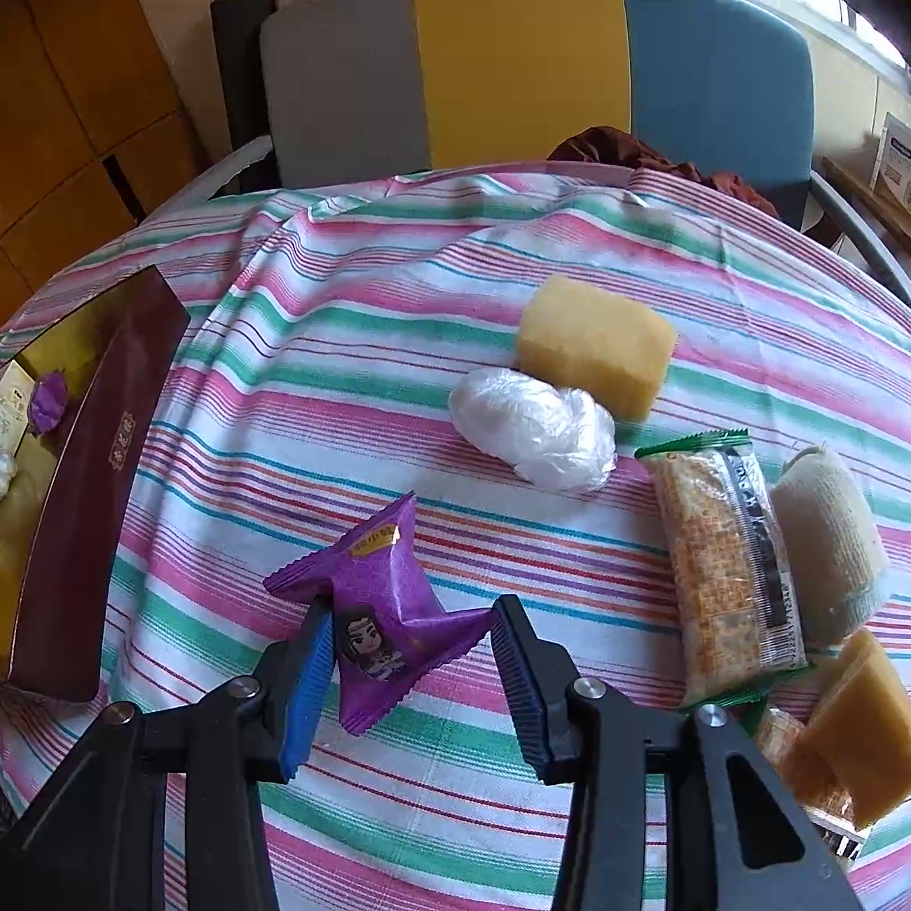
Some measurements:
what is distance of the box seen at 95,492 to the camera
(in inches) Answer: Roughly 6.8 in.
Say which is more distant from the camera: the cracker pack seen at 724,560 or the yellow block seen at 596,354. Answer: The yellow block.
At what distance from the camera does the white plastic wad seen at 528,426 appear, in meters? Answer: Roughly 0.141 m.
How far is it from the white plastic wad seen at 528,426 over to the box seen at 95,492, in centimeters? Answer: Roughly 20.1 cm.
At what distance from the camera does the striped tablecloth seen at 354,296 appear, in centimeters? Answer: Roughly 23.6 cm.
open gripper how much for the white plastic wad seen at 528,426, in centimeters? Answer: Roughly 3.3 cm.
